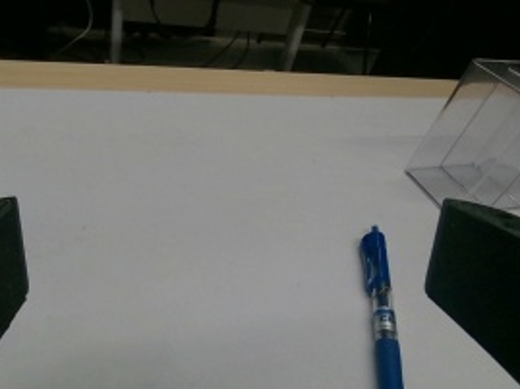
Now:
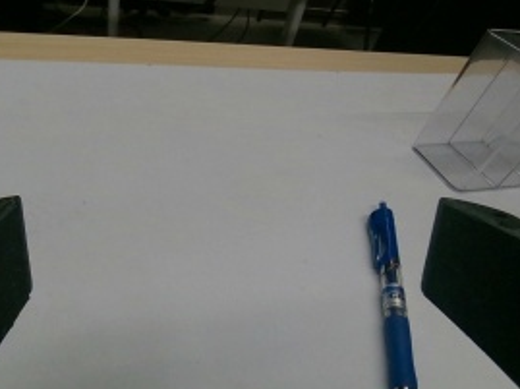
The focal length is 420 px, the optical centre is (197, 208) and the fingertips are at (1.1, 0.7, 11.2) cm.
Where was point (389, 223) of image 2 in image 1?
[381, 246]
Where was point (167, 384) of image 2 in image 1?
out of view
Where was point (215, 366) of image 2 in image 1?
[208, 387]
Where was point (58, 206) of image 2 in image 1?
[58, 230]
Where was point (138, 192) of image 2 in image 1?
[135, 216]
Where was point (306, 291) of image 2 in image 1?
[298, 313]
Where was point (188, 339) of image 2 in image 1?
[181, 360]
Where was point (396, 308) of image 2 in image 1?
[387, 331]
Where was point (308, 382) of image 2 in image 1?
out of view
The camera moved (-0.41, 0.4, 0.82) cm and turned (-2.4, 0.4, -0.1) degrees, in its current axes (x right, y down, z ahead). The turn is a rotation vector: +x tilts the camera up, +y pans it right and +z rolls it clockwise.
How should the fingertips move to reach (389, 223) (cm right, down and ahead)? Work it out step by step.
Same point in image 1: (381, 246)
Lens distortion: small
Corrected for the turn = (381, 246) rotated by (2.4, -0.4, 0.1) degrees = (377, 229)
Shift in x = 377 - 389 = -12 px
Pixels from centre = 377 - 197 = 180 px
Depth = (focal length · move right - pixels from centre · move ahead) / shift = (420 · (-0.41) - 180 · 0.82) / (-12) = (-172.2 - 147.6) / (-12) = -319.8 / (-12) = 26.7 cm
Right of the camera = (x - centre x) · depth / focal length = (389 - 197) · 26.7 / 420 = 12.2 cm
Down from the camera = (y - centre y) · depth / focal length = (223 - 208) · 26.7 / 420 = 1.0 cm
Offset = (right, down, depth) - fingertips = (12.2, 1.0, 26.7) - (1.1, 0.7, 11.2) = (11.1, 0.3, 15.5) cm
Between the fingers? no
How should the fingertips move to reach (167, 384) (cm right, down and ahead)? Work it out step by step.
Same point in image 1: out of view, so can't triangulate
Estimated depth ≈ 17.8 cm
Right of the camera = (x - centre x) · depth / focal length = (167 - 197) · 17.8 / 420 = -1.3 cm
Down from the camera = (y - centre y) · depth / focal length = (384 - 208) · 17.8 / 420 = 7.5 cm
Offset = (right, down, depth) - fingertips = (-1.3, 7.5, 17.8) - (1.1, 0.7, 11.2) = (-2.4, 6.8, 6.6) cm
Between the fingers? no
